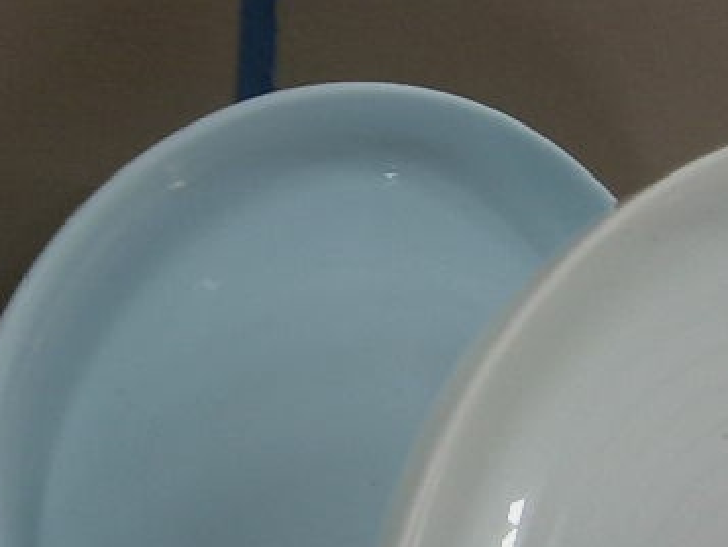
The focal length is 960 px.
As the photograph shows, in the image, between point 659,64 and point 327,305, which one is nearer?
point 327,305

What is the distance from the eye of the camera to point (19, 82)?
19.6 centimetres

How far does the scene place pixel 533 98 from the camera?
9.69 inches

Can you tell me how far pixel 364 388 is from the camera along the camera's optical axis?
8.82 inches

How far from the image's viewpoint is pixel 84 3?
20.0 cm

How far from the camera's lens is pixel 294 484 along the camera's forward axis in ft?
0.721

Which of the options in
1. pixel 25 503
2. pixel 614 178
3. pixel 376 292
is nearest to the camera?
pixel 25 503

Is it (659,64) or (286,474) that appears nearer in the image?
(286,474)

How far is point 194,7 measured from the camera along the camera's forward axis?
209 mm

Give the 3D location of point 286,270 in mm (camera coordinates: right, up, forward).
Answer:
(-17, 1, 214)

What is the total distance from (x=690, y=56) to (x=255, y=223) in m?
0.135

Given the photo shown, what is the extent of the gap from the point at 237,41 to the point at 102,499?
0.104m

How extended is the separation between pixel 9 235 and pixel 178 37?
5.7 centimetres

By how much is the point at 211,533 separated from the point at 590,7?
6.33 inches

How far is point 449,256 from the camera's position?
23.0 cm

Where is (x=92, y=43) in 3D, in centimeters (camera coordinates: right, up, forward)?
(-5.8, 4.9, 20.1)

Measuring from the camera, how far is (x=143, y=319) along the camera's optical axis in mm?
202

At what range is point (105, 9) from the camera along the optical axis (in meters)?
0.201

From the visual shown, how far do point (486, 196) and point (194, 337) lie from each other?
76mm

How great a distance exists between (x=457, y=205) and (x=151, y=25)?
8.1cm

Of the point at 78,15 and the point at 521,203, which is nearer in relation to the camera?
the point at 78,15

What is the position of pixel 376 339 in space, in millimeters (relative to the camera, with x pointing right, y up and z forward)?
(3, -15, 224)

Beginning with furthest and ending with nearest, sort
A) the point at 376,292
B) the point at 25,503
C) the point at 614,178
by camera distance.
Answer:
the point at 614,178, the point at 376,292, the point at 25,503
